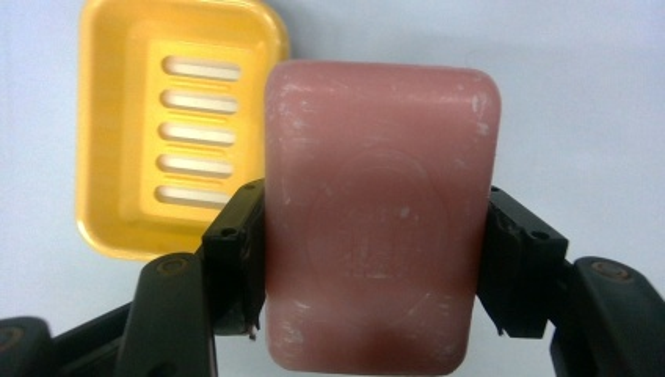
### I want the depth gap: how far behind the surface at (247,247) is the surface at (609,98)?
121 millimetres

### Distance of the yellow soap dish near (168,128) from the lens?
180 millimetres

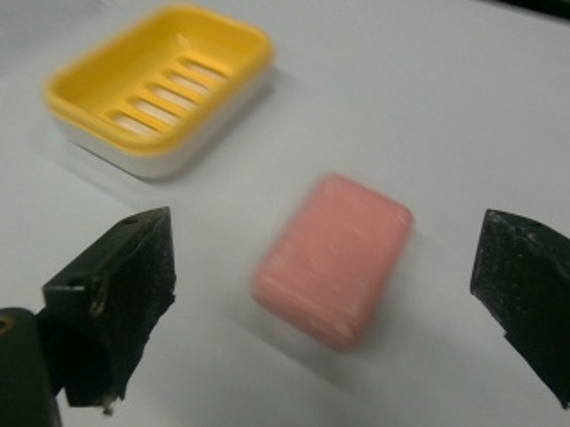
### I want the depth gap: how far behind the surface at (407,294) is the yellow dish near (161,84)?
69 millimetres

### Distance of the soap bar near (335,258) from the lens?
167 millimetres

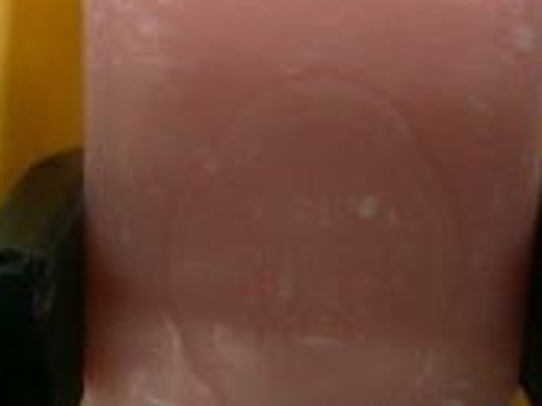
### Distance of the pink soap bar near (321,217) from the lens?
69 millimetres

